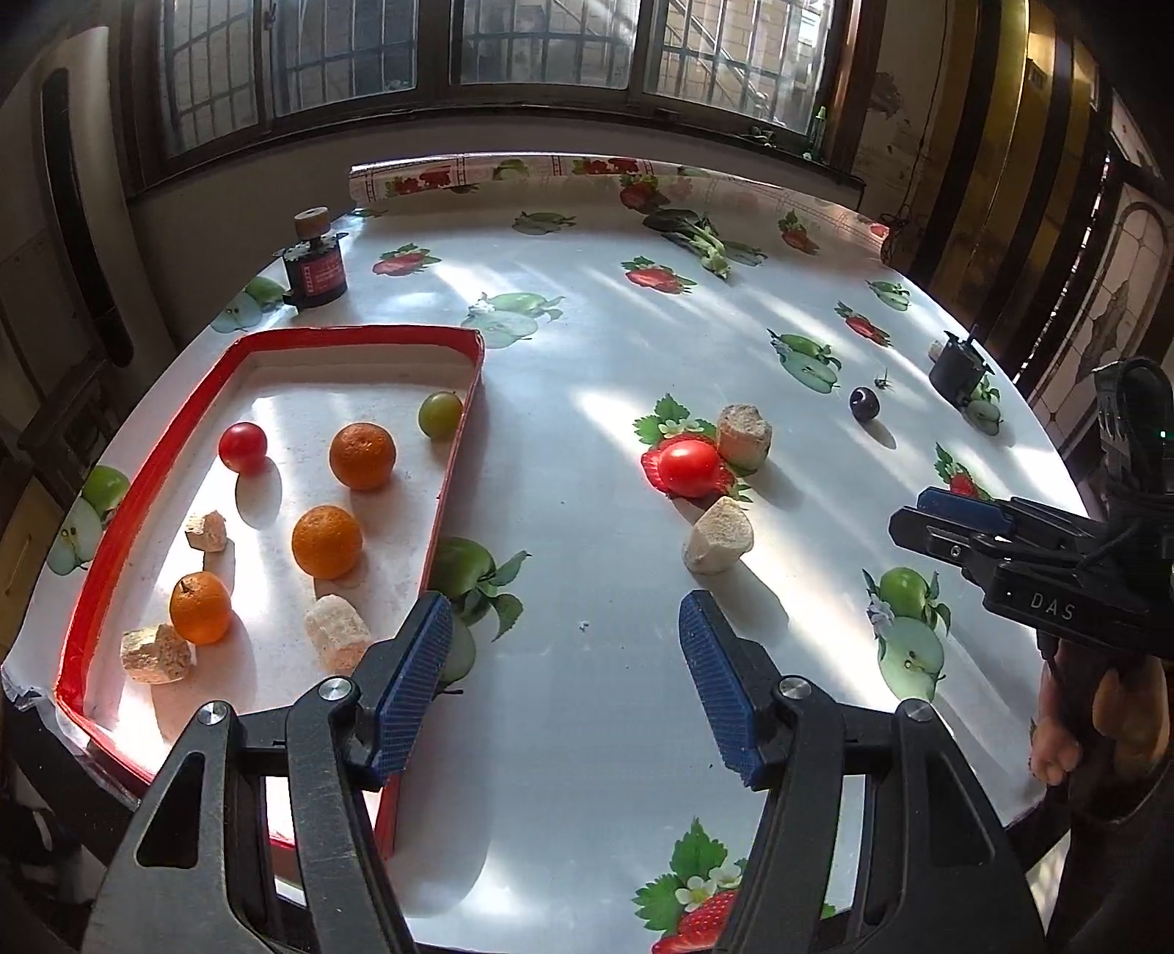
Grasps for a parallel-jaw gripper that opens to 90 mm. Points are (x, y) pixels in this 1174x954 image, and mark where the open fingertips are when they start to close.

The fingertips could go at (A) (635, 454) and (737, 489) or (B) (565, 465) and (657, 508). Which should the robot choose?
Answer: A

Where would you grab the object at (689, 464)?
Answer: [[640, 459], [729, 498]]

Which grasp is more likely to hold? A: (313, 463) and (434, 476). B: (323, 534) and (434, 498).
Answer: A

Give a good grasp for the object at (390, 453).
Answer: [[320, 492], [417, 453]]

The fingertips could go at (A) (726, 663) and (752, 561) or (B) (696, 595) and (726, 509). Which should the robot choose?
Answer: B

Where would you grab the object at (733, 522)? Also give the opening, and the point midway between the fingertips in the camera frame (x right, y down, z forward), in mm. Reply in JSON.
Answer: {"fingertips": [[674, 525], [751, 576]], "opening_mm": 49, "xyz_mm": [75, 35, 218]}

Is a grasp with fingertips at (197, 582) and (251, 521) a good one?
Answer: No

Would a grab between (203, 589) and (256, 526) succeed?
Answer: No

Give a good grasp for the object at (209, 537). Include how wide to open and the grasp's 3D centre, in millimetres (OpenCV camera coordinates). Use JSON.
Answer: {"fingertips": [[187, 568], [239, 510]], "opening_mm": 48, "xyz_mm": [-196, 32, 195]}

